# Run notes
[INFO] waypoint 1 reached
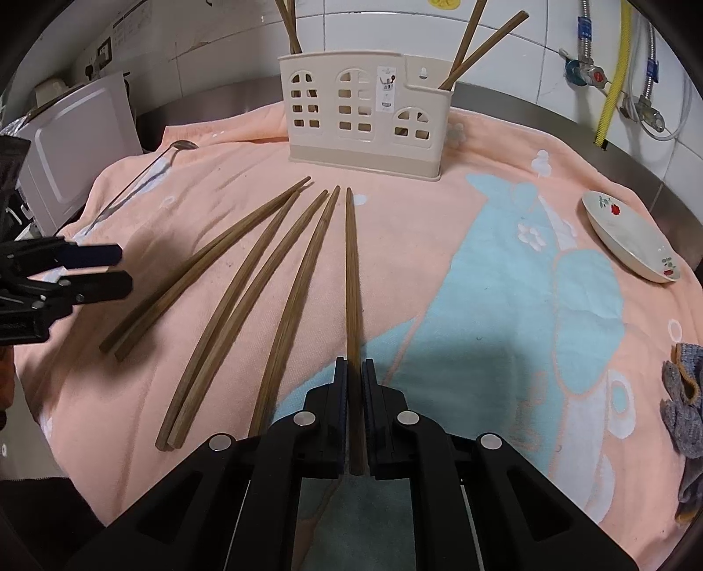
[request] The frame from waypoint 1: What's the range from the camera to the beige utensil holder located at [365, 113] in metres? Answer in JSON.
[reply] {"result_m": 0.233}
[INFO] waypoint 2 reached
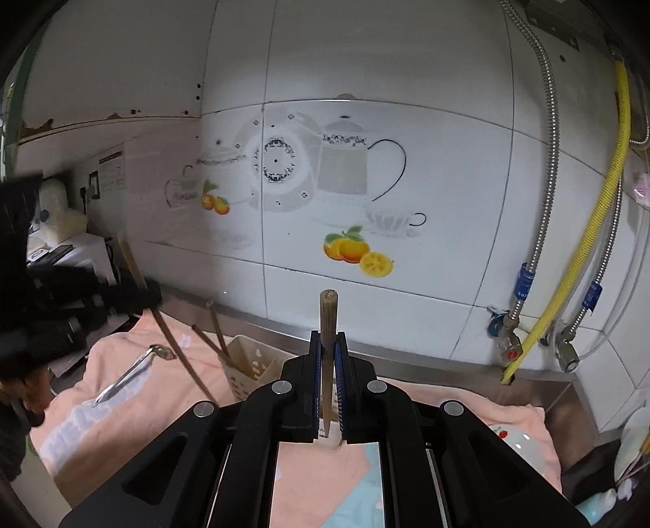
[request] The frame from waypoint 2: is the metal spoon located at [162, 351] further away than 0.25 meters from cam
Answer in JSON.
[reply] {"result": true}
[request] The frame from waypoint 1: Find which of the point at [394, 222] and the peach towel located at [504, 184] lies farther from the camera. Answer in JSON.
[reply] {"result": "peach towel located at [504, 184]"}
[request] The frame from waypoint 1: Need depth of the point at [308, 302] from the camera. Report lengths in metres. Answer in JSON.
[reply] {"result_m": 0.161}
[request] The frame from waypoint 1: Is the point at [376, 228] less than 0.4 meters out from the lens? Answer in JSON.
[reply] {"result": true}
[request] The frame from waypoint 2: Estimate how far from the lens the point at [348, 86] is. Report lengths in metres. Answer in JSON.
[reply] {"result_m": 0.243}
